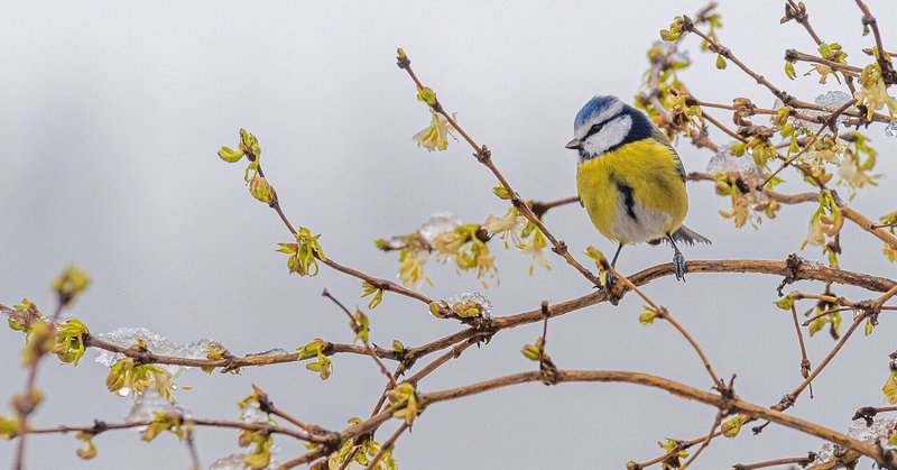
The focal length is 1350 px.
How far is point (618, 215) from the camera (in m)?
0.918
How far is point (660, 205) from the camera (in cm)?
91.3
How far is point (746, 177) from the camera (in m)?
0.691
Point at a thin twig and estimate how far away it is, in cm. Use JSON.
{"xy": [674, 323], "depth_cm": 62.0}
